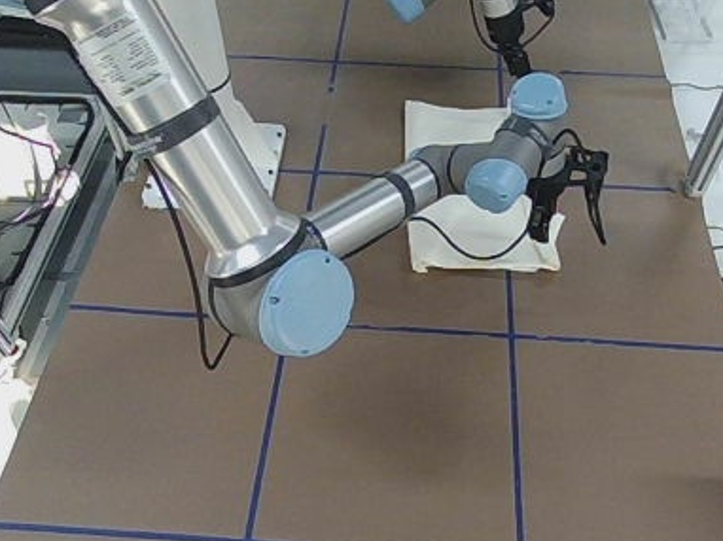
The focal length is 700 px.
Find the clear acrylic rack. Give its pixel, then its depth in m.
(686, 14), 1.975 m
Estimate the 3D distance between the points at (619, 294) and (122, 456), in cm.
91.0
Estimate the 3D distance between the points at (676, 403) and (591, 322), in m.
0.20
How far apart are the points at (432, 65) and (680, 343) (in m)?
0.92
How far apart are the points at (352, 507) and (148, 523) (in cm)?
30.3
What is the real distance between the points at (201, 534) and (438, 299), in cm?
57.5
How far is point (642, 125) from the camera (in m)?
1.57
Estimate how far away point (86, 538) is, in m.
1.02
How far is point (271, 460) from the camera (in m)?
1.10
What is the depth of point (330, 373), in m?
1.19
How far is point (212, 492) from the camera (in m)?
1.06
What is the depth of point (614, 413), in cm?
114.7
